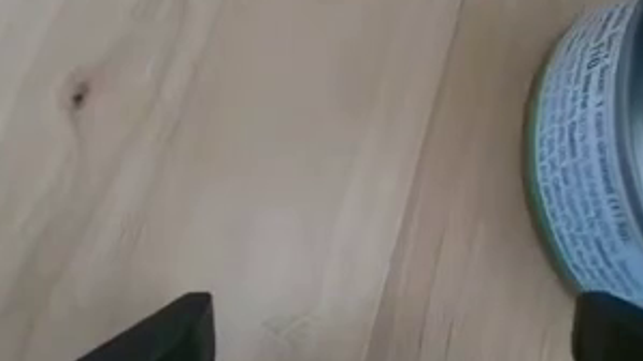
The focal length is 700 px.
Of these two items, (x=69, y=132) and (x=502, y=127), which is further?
(x=502, y=127)

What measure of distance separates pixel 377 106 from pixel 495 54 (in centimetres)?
3.1

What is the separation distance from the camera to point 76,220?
118 mm

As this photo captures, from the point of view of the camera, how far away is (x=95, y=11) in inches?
4.96

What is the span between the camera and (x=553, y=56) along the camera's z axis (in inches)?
5.89

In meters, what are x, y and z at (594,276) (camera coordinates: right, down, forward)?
(0.053, 0.019, 0.136)

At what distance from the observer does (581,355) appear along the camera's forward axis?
105 mm

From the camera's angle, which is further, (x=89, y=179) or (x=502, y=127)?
(x=502, y=127)

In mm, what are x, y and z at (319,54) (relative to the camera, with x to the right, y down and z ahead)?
(0, -24, 139)

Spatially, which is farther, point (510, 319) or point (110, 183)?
point (510, 319)

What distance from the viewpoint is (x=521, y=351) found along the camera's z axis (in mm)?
142

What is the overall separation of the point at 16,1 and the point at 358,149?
2.62 inches

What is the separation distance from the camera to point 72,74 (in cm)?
12.3

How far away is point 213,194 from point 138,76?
0.025m

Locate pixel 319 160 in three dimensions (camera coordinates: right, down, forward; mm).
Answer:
(0, -4, 135)

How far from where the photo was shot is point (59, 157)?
0.392 feet

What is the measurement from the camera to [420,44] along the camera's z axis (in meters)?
0.146

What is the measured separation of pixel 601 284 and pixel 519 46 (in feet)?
0.178

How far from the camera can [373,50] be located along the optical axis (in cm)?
14.2
